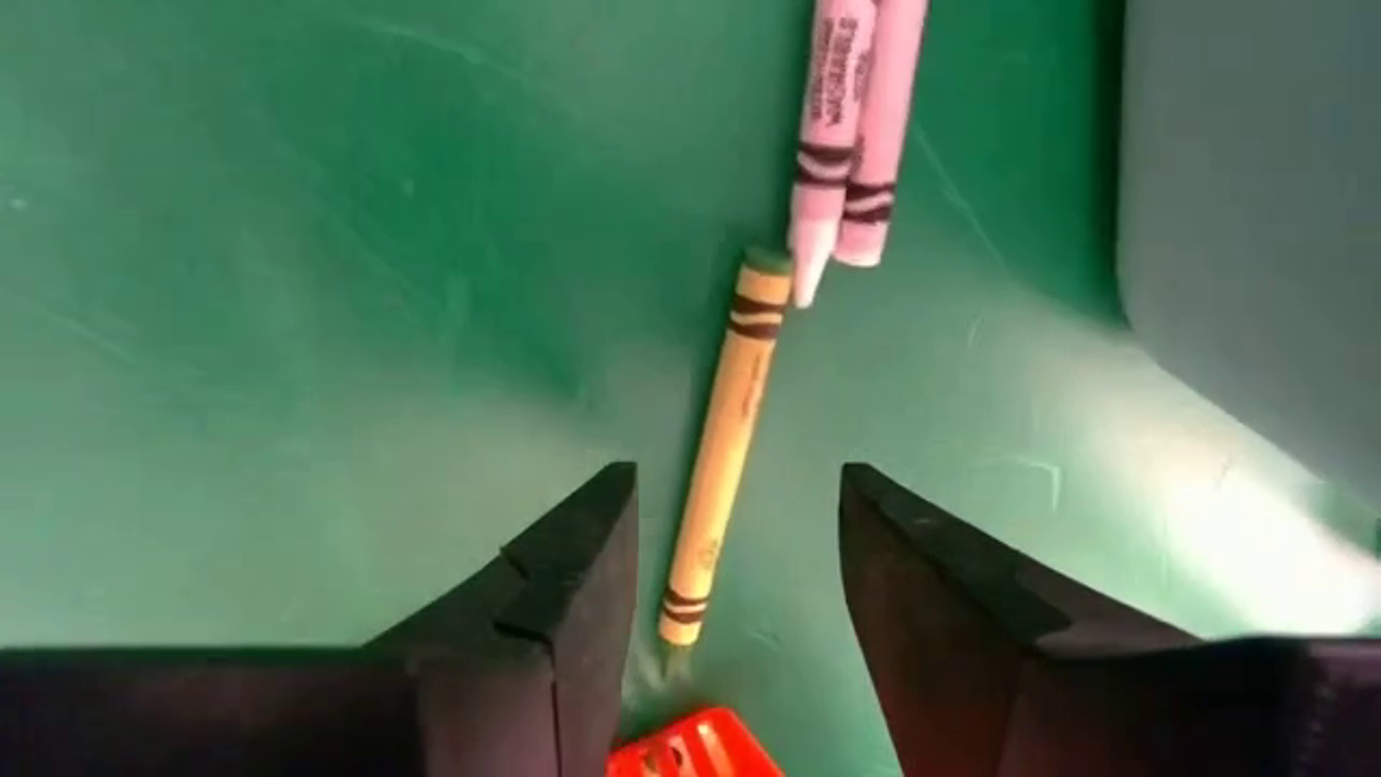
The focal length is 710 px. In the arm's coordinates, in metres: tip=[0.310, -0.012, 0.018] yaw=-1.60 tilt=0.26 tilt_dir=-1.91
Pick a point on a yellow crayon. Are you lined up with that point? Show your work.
Yellow crayon: at (723, 441)
Where the gripper would land: (715, 445)
Gap right in the image ≈ 0.002 m
Gap up in the image ≈ 0.001 m
Image right, in the arm's axes = (cos(yaw), sin(yaw)) = (cos(-1.60), sin(-1.60)) = (-0.029, -1.000)
Image up, in the arm's axes = (-sin(yaw), cos(yaw)) = (1.000, -0.029)
Move = gap right · image right + gap up · image up = 0.002 · (-0.029, -1.000) + 0.001 · (1.000, -0.029) = (0.001, -0.002) m
Goal = tip + move = (0.310, -0.012) + (0.001, -0.002) = (0.311, -0.014) m
Distance to move = √(0.001² + (-0.002)²) = 0.002 m
Lined up (within 0.02 m)? 0.002 < 0.02, so yes
